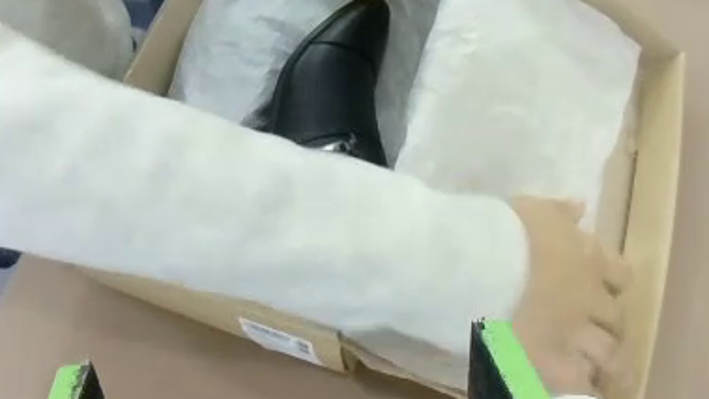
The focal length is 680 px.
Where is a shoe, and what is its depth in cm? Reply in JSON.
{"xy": [320, 109], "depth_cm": 48.1}
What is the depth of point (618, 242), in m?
0.483
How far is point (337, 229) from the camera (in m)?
0.297
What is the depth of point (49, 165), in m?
0.286
